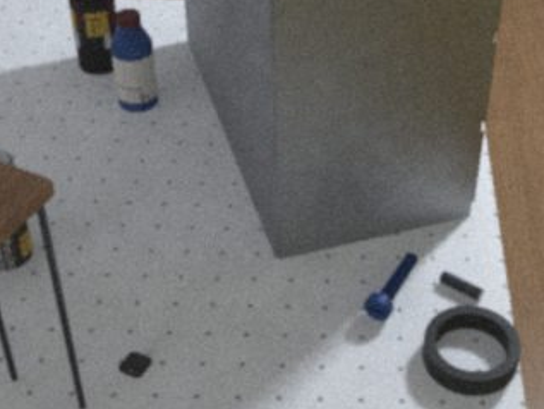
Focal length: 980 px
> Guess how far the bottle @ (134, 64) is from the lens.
The bottle @ (134, 64) sits about 1284mm away.
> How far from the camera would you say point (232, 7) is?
About 1080mm from the camera.
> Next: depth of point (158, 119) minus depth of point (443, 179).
Around 212mm deeper.
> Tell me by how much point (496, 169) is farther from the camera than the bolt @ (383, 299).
Around 1191mm deeper.
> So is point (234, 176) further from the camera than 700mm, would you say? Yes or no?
yes
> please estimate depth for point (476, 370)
Around 990mm.
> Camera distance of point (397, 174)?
1084mm, roughly.
